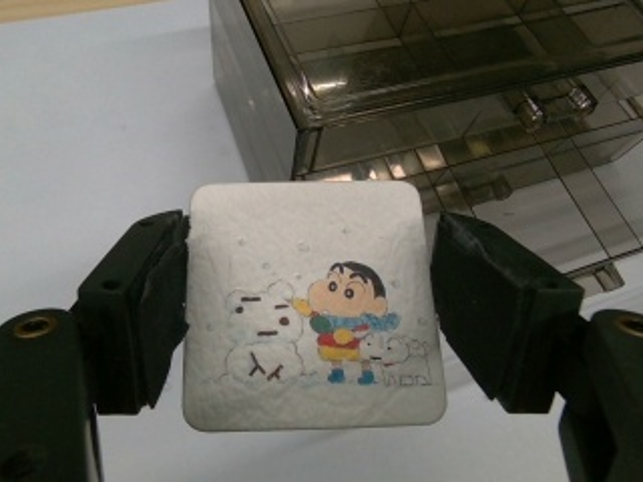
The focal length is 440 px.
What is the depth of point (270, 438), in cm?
19.7
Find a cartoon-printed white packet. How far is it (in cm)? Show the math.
Location: (312, 352)
Opposite edges: (188, 308), (433, 301)
Size in pixels = √((433 − 188)² + (308 − 301)²) = 245 px
Physical size ≈ 5.1 cm
Distance = focal length × physical size ÷ size in pixels = 440 × 5.1 ÷ 245 = 9.2 cm
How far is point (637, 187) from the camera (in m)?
0.278
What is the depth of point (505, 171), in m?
0.239
